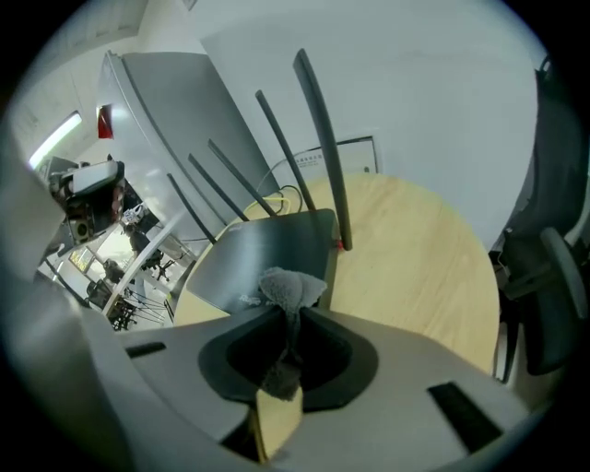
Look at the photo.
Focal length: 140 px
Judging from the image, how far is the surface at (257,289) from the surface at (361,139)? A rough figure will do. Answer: roughly 44 cm
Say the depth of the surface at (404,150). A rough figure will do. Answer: It's about 29 cm away.
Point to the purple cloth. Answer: There isn't a purple cloth in this view.
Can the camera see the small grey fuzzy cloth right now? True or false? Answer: true
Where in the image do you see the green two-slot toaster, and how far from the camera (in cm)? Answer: I can't tell, because I don't see any green two-slot toaster.
